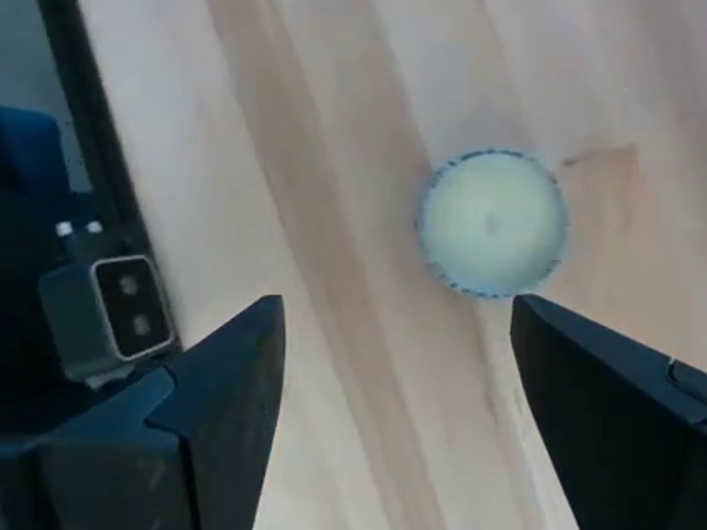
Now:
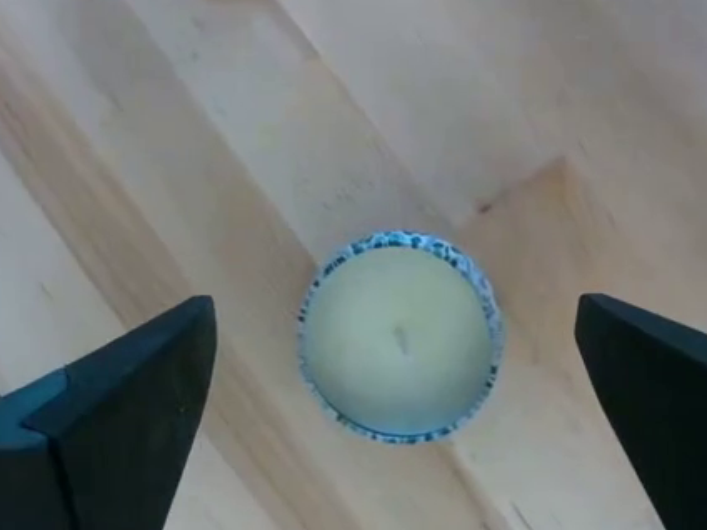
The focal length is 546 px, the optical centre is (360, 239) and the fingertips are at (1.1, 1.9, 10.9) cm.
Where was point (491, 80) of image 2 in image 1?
[603, 74]
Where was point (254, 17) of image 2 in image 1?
out of view
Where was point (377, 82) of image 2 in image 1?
[522, 41]
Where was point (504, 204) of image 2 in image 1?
[584, 165]
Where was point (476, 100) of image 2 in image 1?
[588, 84]
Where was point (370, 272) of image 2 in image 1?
[485, 169]
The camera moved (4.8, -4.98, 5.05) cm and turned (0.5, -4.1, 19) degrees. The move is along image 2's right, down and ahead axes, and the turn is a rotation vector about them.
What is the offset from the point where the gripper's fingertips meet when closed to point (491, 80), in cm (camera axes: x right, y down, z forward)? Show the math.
Same point in image 1: (603, 74)
Lens distortion: small
With the camera's turn undone = (603, 74) rotated by (-0.5, 4.1, -19) degrees = (581, -4)
Parallax in x = 581 − 491 = 90 px
Pixels from centre = 581 − 360 = 221 px
Depth = (focal length × move right − pixels from centre × move ahead) / parallax = (546 × 4.8 − 221 × 5.05) / 90 = (2620.8 − 1116.05) / 90 = 1504.75 / 90 = 16.7 cm
Right of the camera = (x − centre x) × depth / focal length = (491 − 360) × 16.7 / 546 = 4.0 cm
Down from the camera = (y − centre y) × depth / focal length = (80 − 239) × 16.7 / 546 = -4.9 cm
From the fingertips = (right, down, depth) − fingertips = (4.0, -4.9, 16.7) − (1.1, 1.9, 10.9) = (2.9, -6.8, 5.8) cm
Is that point where the fingertips would close? no
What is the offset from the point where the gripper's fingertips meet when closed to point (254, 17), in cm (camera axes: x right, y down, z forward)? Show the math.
Same point in image 1: out of view, so can't triangulate
Estimated depth ≈ 17.6 cm
Right of the camera = (x − centre x) × depth / focal length = (254 − 360) × 17.6 / 546 = -3.4 cm
Down from the camera = (y − centre y) × depth / focal length = (17 − 239) × 17.6 / 546 = -7.2 cm
From the fingertips = (right, down, depth) − fingertips = (-3.4, -7.2, 17.6) − (1.1, 1.9, 10.9) = (-4.5, -9.1, 6.7) cm
Is that point where the fingertips would close? no
